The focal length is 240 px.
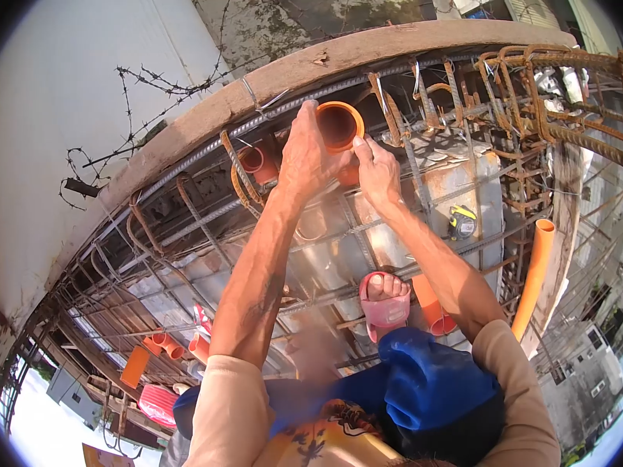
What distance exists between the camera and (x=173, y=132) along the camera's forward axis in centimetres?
30.9

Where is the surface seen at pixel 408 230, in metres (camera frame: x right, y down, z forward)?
(0.133, -0.004, 0.310)

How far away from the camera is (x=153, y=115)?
5.159ft

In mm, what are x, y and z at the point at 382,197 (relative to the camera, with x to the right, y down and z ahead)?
(99, -50, 323)

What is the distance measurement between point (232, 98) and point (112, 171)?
876 millimetres

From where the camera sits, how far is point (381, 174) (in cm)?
32.0

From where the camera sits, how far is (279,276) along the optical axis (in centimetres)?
29.9

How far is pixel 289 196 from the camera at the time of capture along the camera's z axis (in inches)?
12.63

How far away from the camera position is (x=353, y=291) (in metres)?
0.484

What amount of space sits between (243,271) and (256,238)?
0.153ft

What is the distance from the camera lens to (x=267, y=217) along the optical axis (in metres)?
0.316

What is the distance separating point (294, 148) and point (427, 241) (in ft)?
0.723

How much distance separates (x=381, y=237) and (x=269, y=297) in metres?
0.266

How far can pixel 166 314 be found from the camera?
0.624 meters

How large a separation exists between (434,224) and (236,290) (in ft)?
1.276

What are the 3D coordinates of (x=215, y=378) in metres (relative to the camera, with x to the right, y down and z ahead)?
(-0.101, 0.151, 0.202)

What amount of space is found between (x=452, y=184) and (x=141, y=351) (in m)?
1.234

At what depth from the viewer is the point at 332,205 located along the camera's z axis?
424 millimetres
